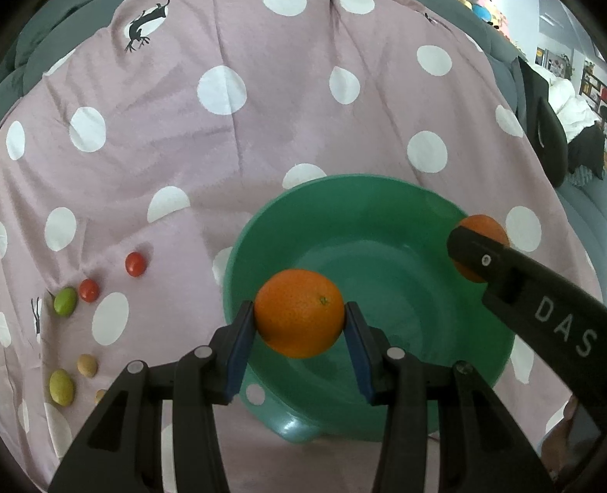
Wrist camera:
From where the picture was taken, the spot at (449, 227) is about 18.7 cm away.
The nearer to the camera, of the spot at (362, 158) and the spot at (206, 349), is the spot at (206, 349).
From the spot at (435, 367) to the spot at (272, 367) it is 10.5 cm.
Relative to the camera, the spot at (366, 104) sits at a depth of 33.0 cm.
